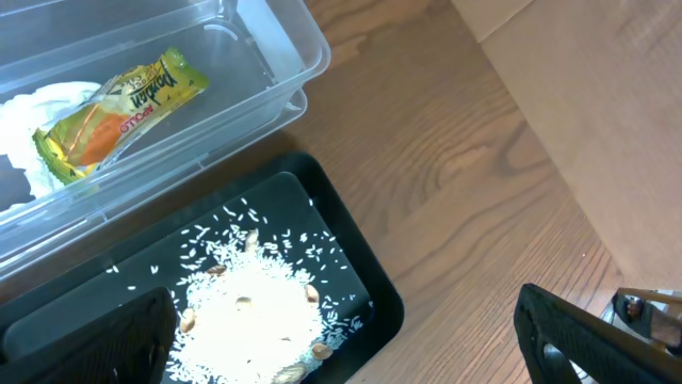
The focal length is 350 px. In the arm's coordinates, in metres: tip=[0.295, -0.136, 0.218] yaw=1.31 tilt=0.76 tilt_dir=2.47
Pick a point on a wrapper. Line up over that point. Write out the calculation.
Wrapper: at (118, 107)
Going straight down, the gripper lands at: (247, 292)
Offset right in the picture ≈ -0.110 m
Offset up in the picture ≈ 0.137 m
Picture right, in the arm's axes = (cos(yaw), sin(yaw)) = (cos(1.31), sin(1.31)) = (0.258, 0.966)
Picture up, in the arm's axes = (-sin(yaw), cos(yaw)) = (-0.966, 0.258)
Move = offset right · picture right + offset up · picture up = -0.110 · (0.258, 0.966) + 0.137 · (-0.966, 0.258) = (-0.161, -0.071) m
New position = tip + move = (0.295, -0.136) + (-0.161, -0.071) = (0.134, -0.207) m
Length of the move = √((-0.161)² + (-0.071)²) = 0.176 m
Lined up before the move (within 0.02 m)? 0.176 ≥ 0.02, so no
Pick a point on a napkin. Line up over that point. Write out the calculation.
Napkin: at (32, 118)
Going straight down, the gripper lands at: (247, 292)
Offset right in the picture ≈ -0.160 m
Offset up in the picture ≈ 0.118 m
Picture right, in the arm's axes = (cos(yaw), sin(yaw)) = (cos(1.31), sin(1.31)) = (0.258, 0.966)
Picture up, in the arm's axes = (-sin(yaw), cos(yaw)) = (-0.966, 0.258)
Move = offset right · picture right + offset up · picture up = -0.160 · (0.258, 0.966) + 0.118 · (-0.966, 0.258) = (-0.155, -0.124) m
New position = tip + move = (0.295, -0.136) + (-0.155, -0.124) = (0.140, -0.260) m
Length of the move = √((-0.155)² + (-0.124)²) = 0.198 m
Lined up before the move (within 0.02 m)? 0.198 ≥ 0.02, so no
